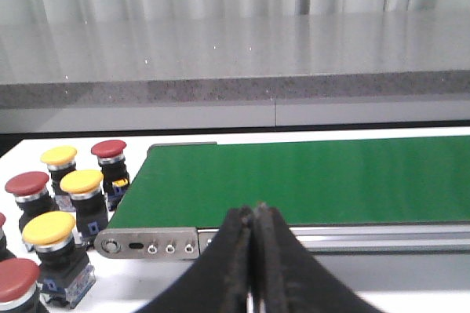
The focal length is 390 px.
How far does the hand need to go straight ahead to be even with the smooth green belt located at (329, 178)?
23.7 cm.
How much left-right adjustment before the fingers are lined up with the smooth green belt located at (329, 178)?
7.8 cm right.
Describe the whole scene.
A flat green surface with metal edges stretches across the scene to the right side. On the left, a group of small dark cylindrical objects with red or yellow tops stands on a pale surface. Behind them is a long grey ledge with a lighter wall or panels above it, and a blurry dark shape sticks up at the bottom of the view.
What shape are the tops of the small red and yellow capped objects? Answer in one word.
Round
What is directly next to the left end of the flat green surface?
Small dark objects with red and yellow tops
